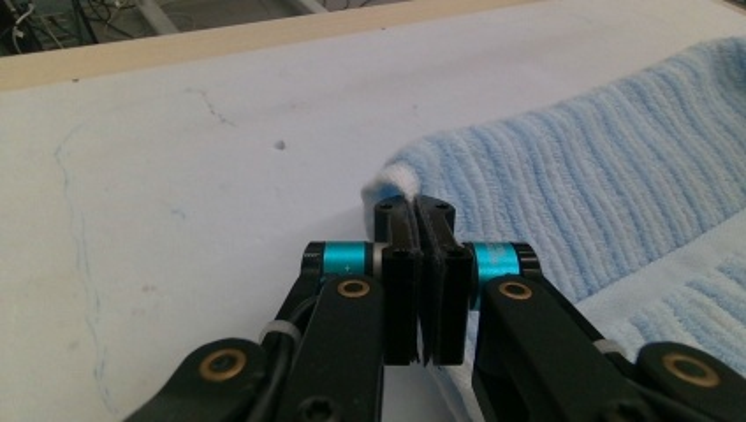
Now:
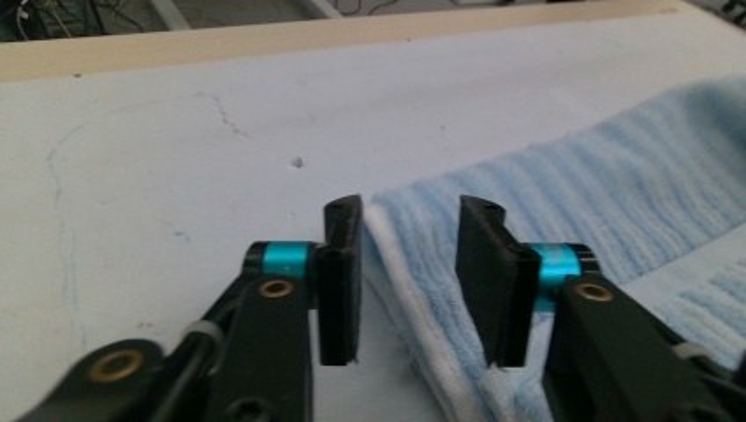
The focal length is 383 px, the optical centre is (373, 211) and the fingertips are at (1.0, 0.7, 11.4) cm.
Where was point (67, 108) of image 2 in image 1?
[68, 110]
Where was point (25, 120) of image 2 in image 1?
[31, 123]
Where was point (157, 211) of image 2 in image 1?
[155, 194]
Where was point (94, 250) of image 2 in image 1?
[101, 229]
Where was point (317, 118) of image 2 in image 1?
[298, 105]
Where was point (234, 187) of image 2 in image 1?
[224, 169]
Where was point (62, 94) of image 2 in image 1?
[62, 97]
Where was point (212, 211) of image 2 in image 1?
[204, 191]
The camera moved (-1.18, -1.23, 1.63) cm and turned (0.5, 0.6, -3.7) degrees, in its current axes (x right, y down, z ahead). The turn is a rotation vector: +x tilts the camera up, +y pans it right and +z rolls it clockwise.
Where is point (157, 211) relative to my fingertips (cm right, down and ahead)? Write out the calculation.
Same point in image 1: (155, 194)
Lens distortion: small
Without the rotation = (155, 194) rotated by (-0.5, -0.6, 3.7) degrees = (151, 183)
Parallax in y = 183 - 211 = -28 px
Pixels from centre = 183 - 211 = -28 px
Depth = (focal length · move down - pixels from centre · move ahead) / parallax = (383 · (-1.23) - (-28) · 1.63) / (-28) = (-471.09 - (-45.64)) / (-28) = -425.45 / (-28) = 15.2 cm
Right of the camera = (x - centre x) · depth / focal length = (157 - 373) · 15.2 / 383 = -8.6 cm
Down from the camera = (y - centre y) · depth / focal length = (211 - 211) · 15.2 / 383 = 0.0 cm
Offset = (right, down, depth) - fingertips = (-8.6, 0.0, 15.2) - (1.0, 0.7, 11.4) = (-9.6, -0.7, 3.8) cm
Would the fingertips close on that exact spot? no
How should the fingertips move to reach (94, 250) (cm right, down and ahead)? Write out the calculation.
Same point in image 1: (101, 229)
Lens distortion: small
Without the rotation = (101, 229) rotated by (-0.5, -0.6, 3.7) degrees = (94, 215)
Parallax in y = 215 - 250 = -35 px
Pixels from centre = 215 - 211 = 4 px
Depth = (focal length · move down - pixels from centre · move ahead) / parallax = (383 · (-1.23) - 4 · 1.63) / (-35) = (-471.09 - 6.52) / (-35) = -477.61 / (-35) = 13.6 cm
Right of the camera = (x - centre x) · depth / focal length = (94 - 373) · 13.6 / 383 = -9.9 cm
Down from the camera = (y - centre y) · depth / focal length = (250 - 211) · 13.6 / 383 = 1.4 cm
Offset = (right, down, depth) - fingertips = (-9.9, 1.4, 13.6) - (1.0, 0.7, 11.4) = (-10.9, 0.7, 2.2) cm
Would the fingertips close on that exact spot? no
